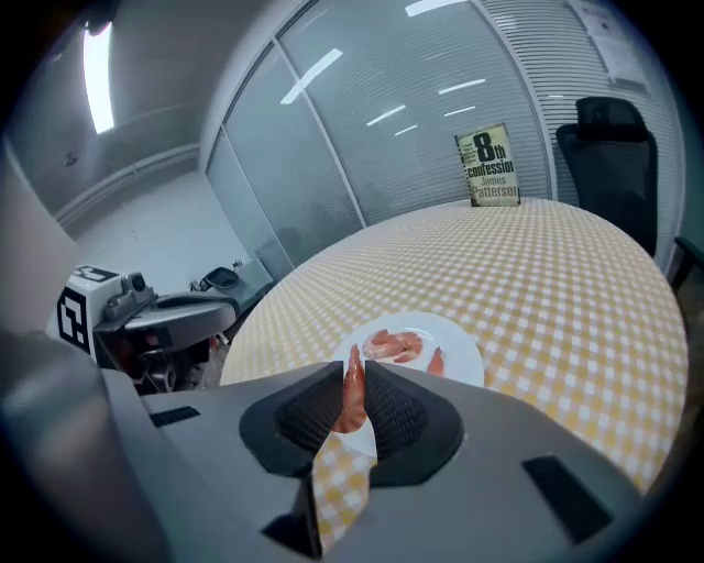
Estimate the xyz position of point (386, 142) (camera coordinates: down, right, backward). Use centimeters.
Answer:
(-71.8, 17.3, -70.9)

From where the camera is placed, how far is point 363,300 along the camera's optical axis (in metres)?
0.281

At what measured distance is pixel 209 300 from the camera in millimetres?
133

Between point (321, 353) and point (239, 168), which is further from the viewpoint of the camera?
point (239, 168)

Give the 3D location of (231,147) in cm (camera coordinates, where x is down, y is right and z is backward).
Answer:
(-138.7, -127.0, -122.3)

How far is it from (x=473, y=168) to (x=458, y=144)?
9.5cm

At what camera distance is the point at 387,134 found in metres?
0.683

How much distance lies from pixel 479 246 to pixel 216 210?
2996mm

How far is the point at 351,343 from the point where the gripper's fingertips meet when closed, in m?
0.090

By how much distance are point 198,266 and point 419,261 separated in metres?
2.788

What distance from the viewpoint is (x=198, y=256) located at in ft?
6.055

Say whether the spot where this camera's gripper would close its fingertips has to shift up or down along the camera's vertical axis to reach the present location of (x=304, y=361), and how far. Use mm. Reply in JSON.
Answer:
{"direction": "down", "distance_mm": 56}

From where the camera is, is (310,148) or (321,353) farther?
(310,148)

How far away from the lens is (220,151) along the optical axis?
132.4 centimetres

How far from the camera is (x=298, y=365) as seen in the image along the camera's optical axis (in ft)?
0.667

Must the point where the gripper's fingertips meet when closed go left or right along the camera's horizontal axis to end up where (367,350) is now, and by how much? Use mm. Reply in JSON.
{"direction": "right", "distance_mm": 23}

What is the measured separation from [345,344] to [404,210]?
895mm

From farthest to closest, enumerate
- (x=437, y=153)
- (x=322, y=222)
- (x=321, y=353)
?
1. (x=322, y=222)
2. (x=437, y=153)
3. (x=321, y=353)

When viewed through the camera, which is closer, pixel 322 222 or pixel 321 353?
pixel 321 353

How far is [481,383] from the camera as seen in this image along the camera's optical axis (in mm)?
96

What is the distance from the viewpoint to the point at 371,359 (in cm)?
16.5

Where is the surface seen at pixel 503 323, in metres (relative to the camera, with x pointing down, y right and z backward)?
(0.044, 0.153, -0.133)

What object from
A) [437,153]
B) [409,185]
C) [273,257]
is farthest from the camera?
[273,257]

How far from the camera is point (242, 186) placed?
147.6cm

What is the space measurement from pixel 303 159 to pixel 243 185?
968 mm

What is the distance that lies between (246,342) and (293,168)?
124.6 centimetres

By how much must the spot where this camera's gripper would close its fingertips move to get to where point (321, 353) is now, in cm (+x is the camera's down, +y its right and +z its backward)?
(4.4, -3.5, -10.3)
